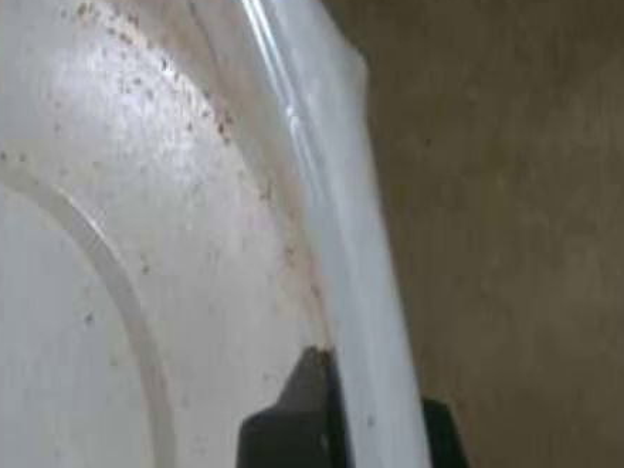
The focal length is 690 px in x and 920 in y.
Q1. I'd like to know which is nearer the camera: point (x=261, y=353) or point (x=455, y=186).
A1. point (x=261, y=353)

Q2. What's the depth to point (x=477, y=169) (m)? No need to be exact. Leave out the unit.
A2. 0.66

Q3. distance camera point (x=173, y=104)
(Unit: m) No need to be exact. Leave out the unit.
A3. 0.18

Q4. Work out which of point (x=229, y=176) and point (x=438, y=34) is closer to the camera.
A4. point (x=229, y=176)

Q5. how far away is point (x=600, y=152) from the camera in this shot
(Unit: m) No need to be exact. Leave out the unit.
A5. 0.63

